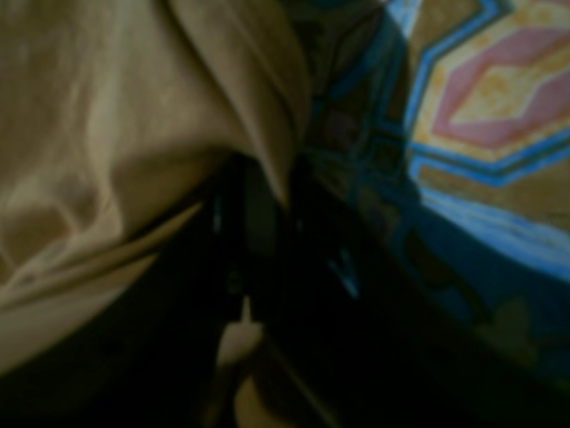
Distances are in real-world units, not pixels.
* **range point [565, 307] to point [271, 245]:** 5.9 centimeters
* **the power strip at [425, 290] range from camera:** not in the image
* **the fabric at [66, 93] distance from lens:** 13.9 centimeters
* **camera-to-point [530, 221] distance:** 7.5 centimeters
